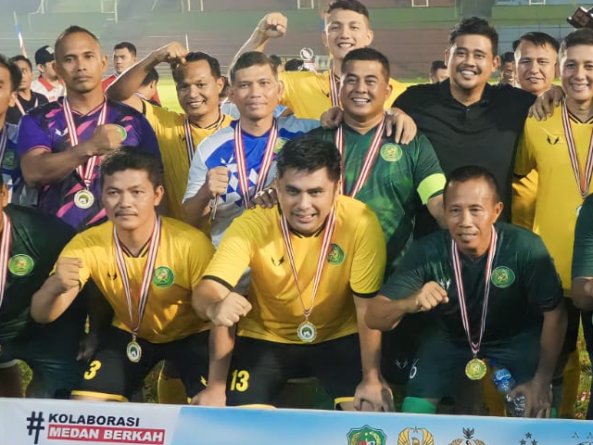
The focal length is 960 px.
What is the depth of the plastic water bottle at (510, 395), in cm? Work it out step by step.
Opposite edges: (499, 367), (519, 417)
Real size ≈ 25.9 cm
Size in pixels = √((519 - 499)² + (417 - 367)²) = 54 px
Depth = focal length · real size / size in pixels = 960 · 25.9 / 54 = 460.4 cm
